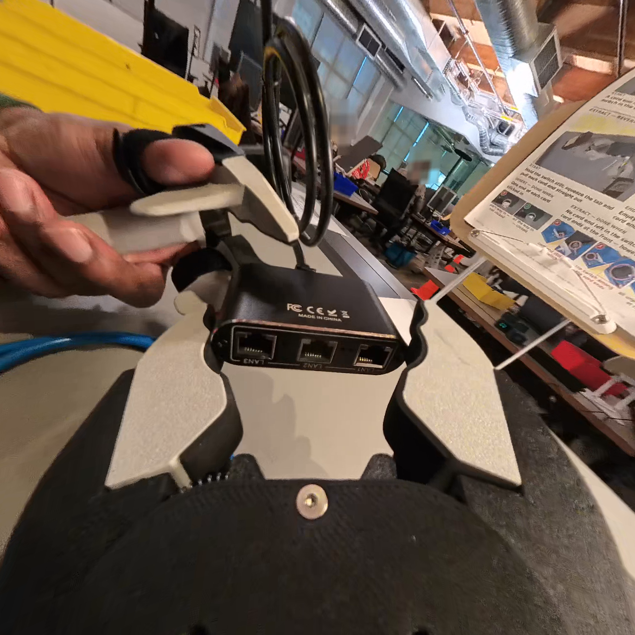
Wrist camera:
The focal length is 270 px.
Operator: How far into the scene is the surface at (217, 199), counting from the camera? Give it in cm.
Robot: 11.5 centimetres
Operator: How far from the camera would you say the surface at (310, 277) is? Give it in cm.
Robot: 13.4 centimetres
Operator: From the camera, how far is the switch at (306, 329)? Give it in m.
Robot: 0.099 metres
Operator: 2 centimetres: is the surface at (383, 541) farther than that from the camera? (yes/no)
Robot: yes
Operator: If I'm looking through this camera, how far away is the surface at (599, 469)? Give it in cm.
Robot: 134.3 centimetres
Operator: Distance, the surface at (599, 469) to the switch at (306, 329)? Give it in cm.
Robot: 204.0 centimetres
